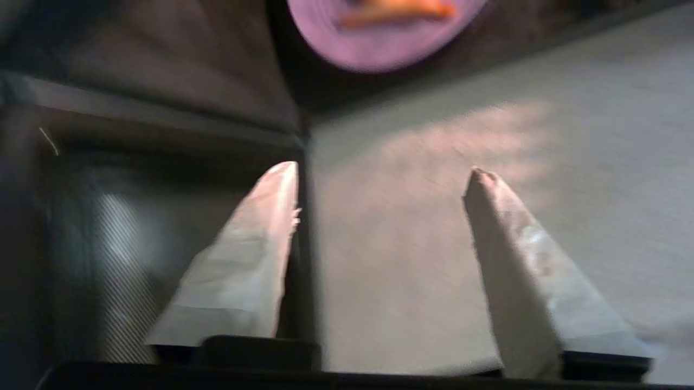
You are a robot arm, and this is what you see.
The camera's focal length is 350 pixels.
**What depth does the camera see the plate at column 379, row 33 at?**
29.4cm

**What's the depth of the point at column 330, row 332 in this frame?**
37.5cm

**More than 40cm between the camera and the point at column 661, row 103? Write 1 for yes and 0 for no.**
0

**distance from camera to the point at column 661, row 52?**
23.8cm

